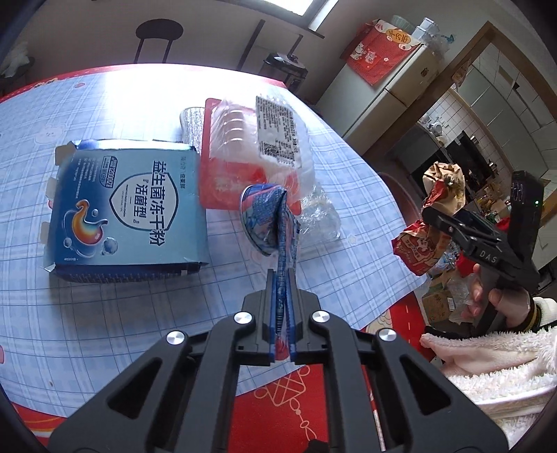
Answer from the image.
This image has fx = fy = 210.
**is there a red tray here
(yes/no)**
Yes.

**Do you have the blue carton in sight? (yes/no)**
Yes.

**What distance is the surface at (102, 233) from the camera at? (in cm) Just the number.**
12.1

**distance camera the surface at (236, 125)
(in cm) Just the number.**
16.8

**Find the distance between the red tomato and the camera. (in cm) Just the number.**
No red tomato in view.

